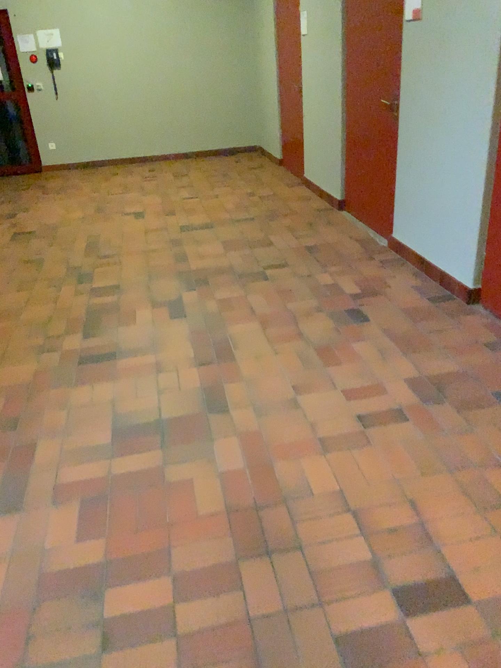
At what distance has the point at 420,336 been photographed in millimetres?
2912

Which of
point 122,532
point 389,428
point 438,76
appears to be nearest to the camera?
point 122,532

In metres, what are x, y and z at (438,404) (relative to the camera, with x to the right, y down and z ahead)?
(0.81, 0.33, 2.36)

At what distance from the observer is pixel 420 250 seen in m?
3.74

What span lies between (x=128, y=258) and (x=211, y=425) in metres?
2.38

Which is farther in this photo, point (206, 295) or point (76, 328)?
point (206, 295)

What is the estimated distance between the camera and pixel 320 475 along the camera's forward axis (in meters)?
2.02

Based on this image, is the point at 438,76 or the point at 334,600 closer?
the point at 334,600

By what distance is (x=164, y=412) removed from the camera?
96.2 inches

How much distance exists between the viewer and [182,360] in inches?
112

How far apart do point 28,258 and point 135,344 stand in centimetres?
203

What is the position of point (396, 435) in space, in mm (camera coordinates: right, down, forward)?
(582, 431, 2193)

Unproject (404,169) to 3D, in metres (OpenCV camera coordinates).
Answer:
(1.06, -1.07, 3.79)

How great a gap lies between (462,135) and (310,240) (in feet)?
5.44

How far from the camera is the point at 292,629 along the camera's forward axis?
58.7 inches

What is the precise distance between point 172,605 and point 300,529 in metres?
0.46

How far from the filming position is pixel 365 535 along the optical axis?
176 centimetres

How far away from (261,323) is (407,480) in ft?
4.68

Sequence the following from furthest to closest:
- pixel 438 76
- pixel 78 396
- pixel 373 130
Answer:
pixel 373 130, pixel 438 76, pixel 78 396

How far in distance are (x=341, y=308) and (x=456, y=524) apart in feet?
5.58

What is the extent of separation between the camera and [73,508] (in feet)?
6.37

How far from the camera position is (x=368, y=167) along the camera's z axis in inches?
175

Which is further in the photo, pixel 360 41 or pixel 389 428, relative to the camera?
pixel 360 41
